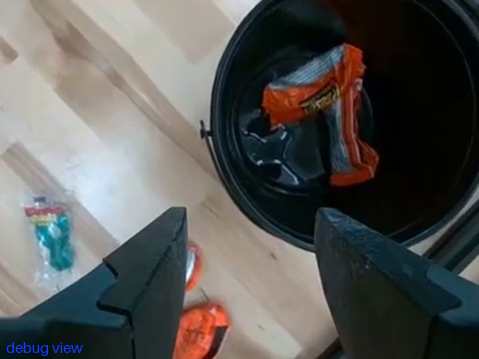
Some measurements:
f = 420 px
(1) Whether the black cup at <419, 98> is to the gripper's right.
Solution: Yes
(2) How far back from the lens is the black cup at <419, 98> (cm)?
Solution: I'd say 26.7 cm.
